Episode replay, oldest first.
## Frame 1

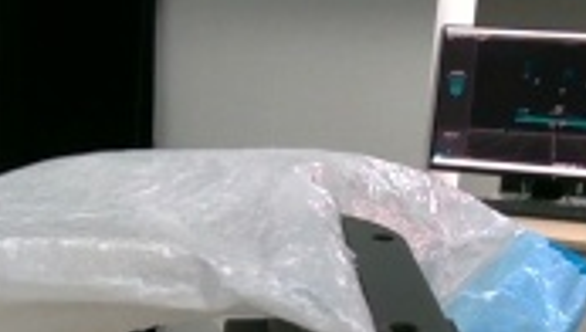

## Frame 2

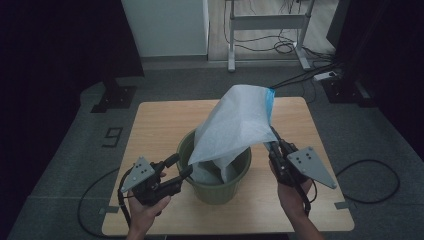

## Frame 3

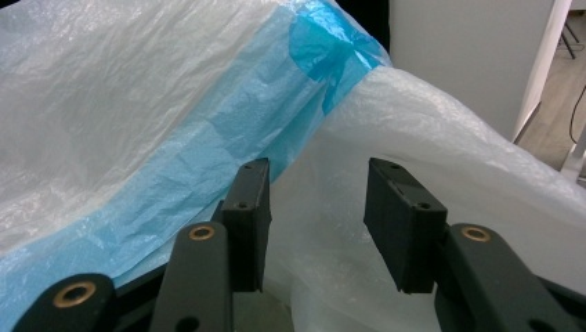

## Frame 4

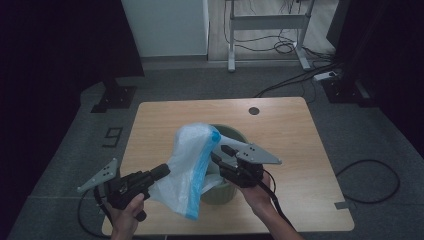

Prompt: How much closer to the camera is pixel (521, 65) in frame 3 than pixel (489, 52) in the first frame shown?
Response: 0.42 metres

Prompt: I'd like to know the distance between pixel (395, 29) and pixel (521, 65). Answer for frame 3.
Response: 0.66 metres

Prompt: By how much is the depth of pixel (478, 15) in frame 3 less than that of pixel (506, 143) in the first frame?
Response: 0.40 metres

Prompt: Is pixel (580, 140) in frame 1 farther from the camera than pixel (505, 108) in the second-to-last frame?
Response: Yes

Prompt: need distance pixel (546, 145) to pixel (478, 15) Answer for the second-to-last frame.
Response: 0.85 metres

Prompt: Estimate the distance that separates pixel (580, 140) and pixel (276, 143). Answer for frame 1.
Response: 0.75 metres

